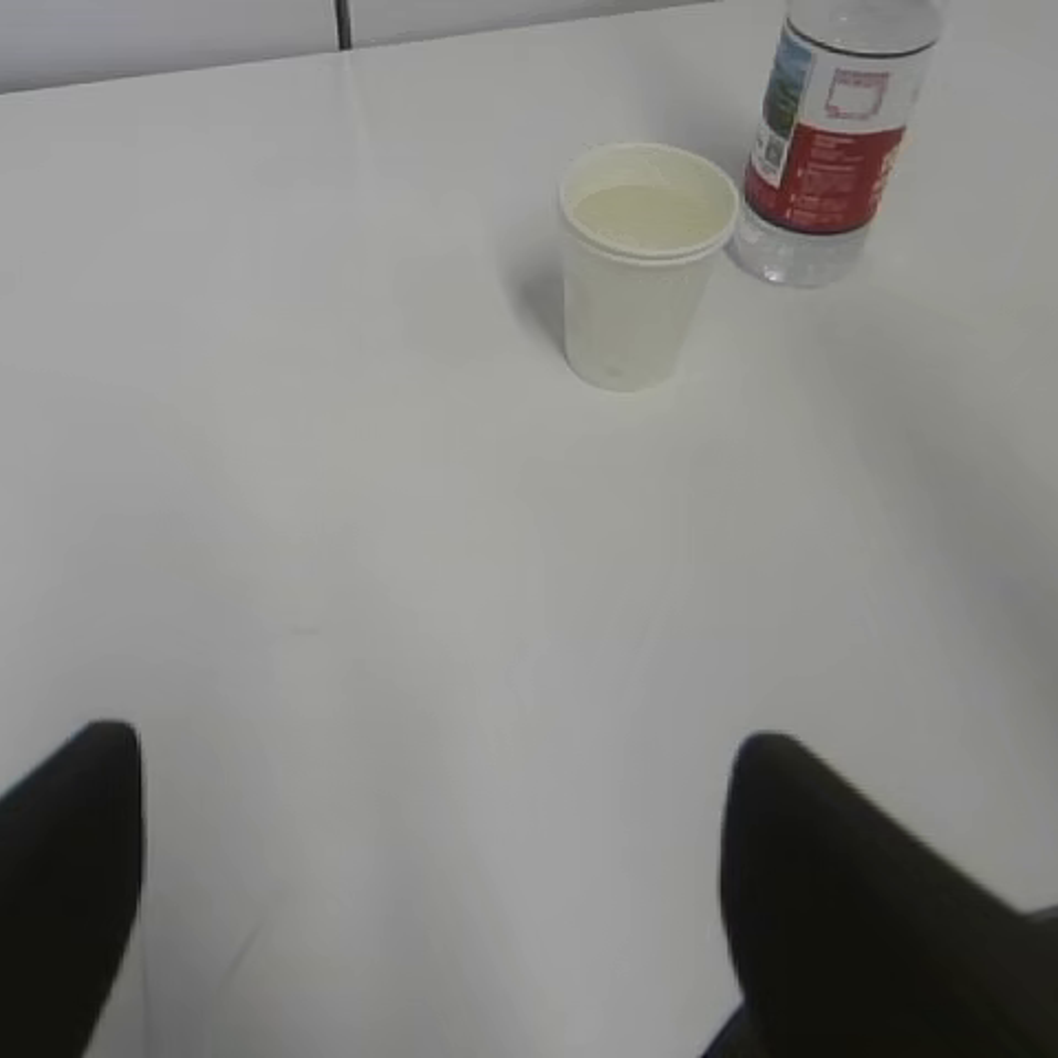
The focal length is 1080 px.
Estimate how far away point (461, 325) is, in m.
0.511
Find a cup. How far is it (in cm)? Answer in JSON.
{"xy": [644, 263], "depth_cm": 41.6}
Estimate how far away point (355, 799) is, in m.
0.359
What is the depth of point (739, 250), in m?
0.532
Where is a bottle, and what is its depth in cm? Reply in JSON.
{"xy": [832, 144], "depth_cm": 47.4}
